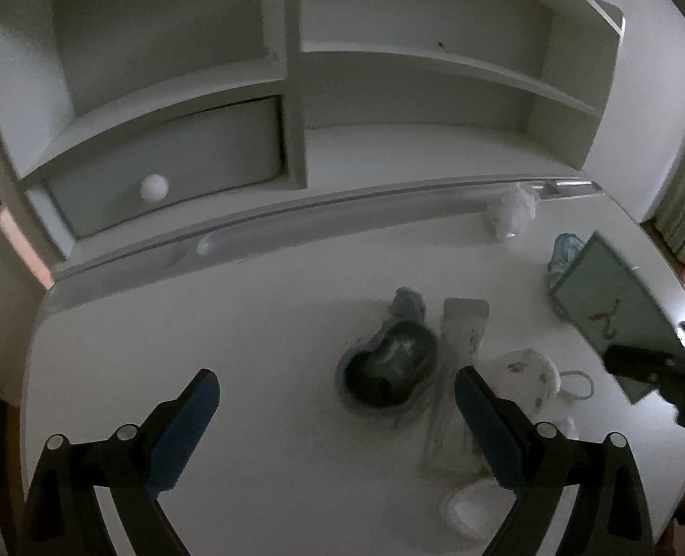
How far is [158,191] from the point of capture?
206 millimetres

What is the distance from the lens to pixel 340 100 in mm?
339

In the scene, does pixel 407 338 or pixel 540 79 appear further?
pixel 540 79

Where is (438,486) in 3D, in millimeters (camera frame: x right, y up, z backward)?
(49, -103, -114)

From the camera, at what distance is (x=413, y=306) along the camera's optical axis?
175 millimetres

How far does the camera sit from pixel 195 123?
18.9 cm

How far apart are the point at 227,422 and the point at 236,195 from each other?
193 millimetres

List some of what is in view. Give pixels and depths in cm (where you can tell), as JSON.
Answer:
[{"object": "clear flat wrapper", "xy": [457, 361]}, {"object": "white bench", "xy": [237, 322], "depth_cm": 16.9}, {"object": "dark crumpled bag", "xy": [388, 363], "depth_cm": 13.1}, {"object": "white tissue ball", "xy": [510, 212], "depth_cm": 20.5}, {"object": "small white lid", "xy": [467, 507], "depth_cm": 10.5}, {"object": "patterned wad", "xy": [529, 370]}]

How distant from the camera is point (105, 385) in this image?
0.431 ft

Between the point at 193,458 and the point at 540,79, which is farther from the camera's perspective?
the point at 540,79

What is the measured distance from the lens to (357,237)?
22.1 cm

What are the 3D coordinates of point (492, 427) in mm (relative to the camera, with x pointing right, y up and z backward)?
(47, -46, -74)

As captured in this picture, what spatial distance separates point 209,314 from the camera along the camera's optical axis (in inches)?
6.76

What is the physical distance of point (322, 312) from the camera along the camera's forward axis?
0.177 metres

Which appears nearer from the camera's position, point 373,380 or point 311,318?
point 373,380

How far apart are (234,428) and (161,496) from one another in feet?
0.196

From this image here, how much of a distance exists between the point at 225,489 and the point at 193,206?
0.227m

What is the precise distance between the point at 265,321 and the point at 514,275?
18.9 centimetres
